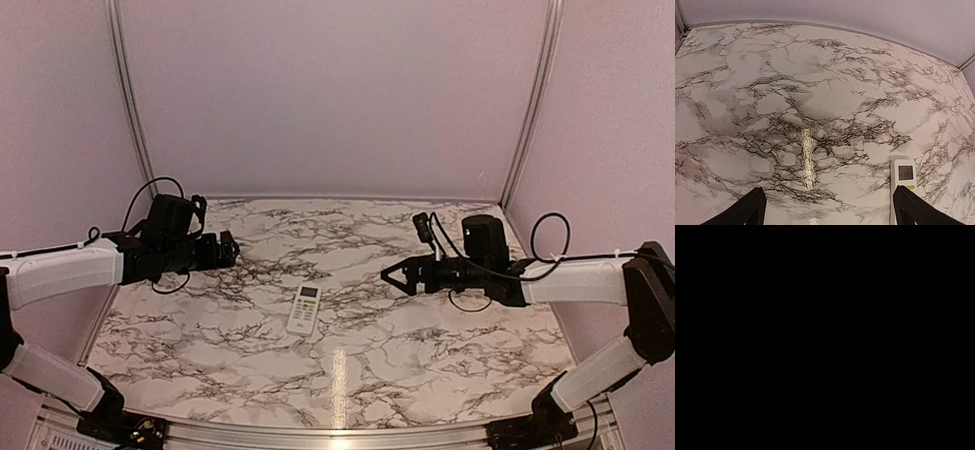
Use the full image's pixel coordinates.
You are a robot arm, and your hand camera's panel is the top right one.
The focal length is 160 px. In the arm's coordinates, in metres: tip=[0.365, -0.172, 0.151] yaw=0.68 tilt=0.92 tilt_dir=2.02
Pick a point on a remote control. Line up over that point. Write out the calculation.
Remote control: at (904, 175)
Going straight down, the gripper lands at: (802, 192)
Gap right in the picture ≈ 0.180 m
Gap up in the picture ≈ 0.021 m
Picture right, in the arm's axes = (cos(yaw), sin(yaw)) = (cos(0.68), sin(0.68)) = (0.778, 0.629)
Picture up, in the arm's axes = (-sin(yaw), cos(yaw)) = (-0.629, 0.778)
Move = gap right * picture right + gap up * picture up = 0.180 * (0.778, 0.629) + 0.021 * (-0.629, 0.778) = (0.127, 0.130) m
Target = tip + move = (0.365, -0.172) + (0.127, 0.130) = (0.492, -0.042) m
Distance to move = sqrt(0.127^2 + 0.130^2) = 0.182 m
Already lined up (within 0.02 m)? 0.182 >= 0.02, so no
